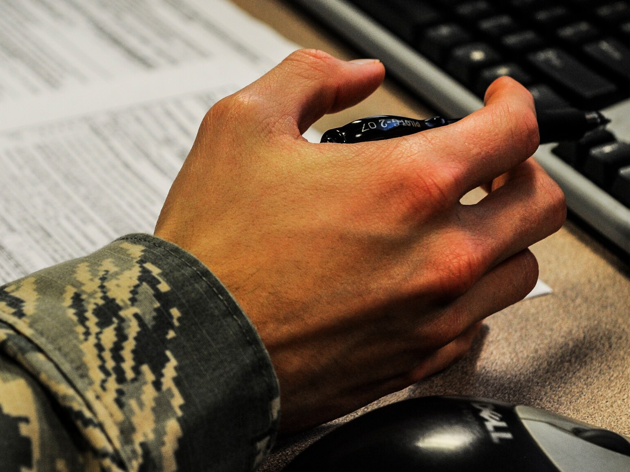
From the viewpoint of this photo, the black pen is 34.8 cm away.
